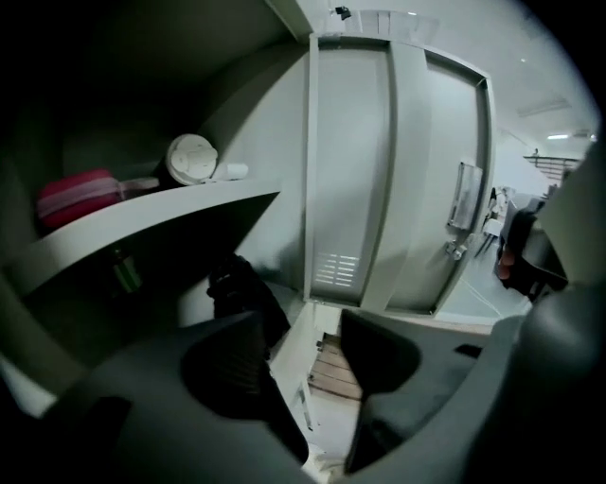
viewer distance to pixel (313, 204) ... 18.2 cm.
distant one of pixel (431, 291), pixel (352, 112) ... Pixel (431, 291).
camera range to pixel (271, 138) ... 18.1 cm.
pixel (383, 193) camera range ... 16.0 cm.
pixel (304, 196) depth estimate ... 20.0 cm.
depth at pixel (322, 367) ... 79.6 cm.
